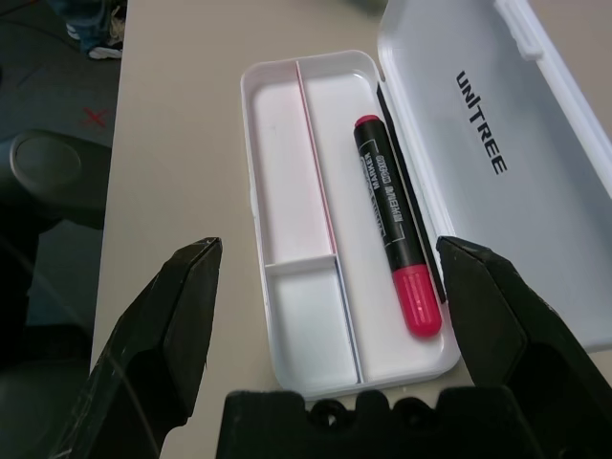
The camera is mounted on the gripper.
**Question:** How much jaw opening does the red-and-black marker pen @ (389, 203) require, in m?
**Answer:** approximately 0.017 meters

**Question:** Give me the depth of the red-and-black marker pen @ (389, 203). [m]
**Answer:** approximately 0.195 meters

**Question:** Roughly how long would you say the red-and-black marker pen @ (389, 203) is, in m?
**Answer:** approximately 0.124 meters

